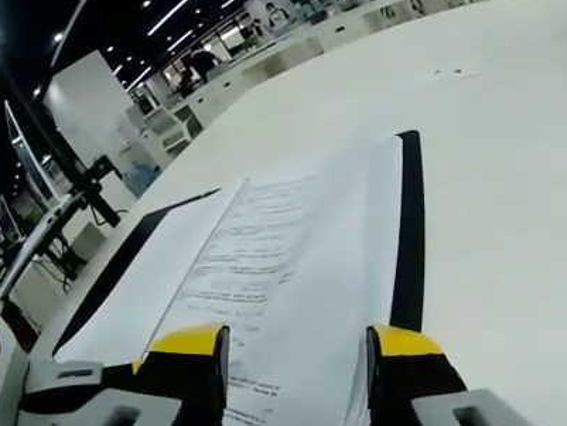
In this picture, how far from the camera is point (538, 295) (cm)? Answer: 9.9 cm
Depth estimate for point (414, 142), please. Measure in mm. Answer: 244 mm
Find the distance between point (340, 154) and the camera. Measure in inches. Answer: 11.2 in
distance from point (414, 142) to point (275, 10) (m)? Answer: 6.036 m
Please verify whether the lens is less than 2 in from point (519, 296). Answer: No
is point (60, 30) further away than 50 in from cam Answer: Yes
